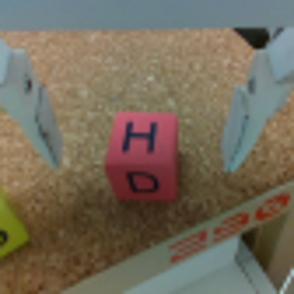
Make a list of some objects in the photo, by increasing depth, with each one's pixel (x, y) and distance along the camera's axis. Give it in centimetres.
pink letter cube: [141, 155], 18.4 cm
yellow cube: [12, 232], 18.7 cm
white cardboard box: [274, 201], 21.8 cm

